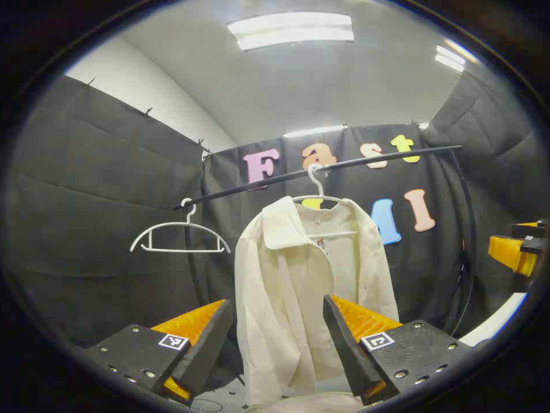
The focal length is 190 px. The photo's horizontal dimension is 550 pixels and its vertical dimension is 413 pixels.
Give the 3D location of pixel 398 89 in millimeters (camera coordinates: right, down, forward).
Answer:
(1812, -1971, 1696)

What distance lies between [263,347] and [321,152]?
1.317 m

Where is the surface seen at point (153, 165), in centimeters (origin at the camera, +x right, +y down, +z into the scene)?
(-78.0, -30.1, 96.3)

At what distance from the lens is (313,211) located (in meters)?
0.439

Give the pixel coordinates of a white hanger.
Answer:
(318, 192)

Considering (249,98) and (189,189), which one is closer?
(189,189)

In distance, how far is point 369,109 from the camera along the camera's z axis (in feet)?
7.395

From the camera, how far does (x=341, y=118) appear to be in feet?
8.486

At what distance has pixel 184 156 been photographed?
1.289 meters

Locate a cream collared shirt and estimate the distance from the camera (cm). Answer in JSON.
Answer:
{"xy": [288, 269], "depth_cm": 35.4}

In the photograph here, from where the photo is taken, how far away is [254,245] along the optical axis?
343 mm

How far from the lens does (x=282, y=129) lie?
2.983 meters

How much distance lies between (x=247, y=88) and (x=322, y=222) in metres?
2.639

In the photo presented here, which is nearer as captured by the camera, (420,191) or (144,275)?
(144,275)

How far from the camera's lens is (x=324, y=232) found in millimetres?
447

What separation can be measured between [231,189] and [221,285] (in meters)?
0.786

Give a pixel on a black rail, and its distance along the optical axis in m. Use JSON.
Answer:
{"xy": [326, 167], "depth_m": 0.471}

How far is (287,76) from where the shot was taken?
6.362 ft

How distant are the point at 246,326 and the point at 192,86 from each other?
2883 mm
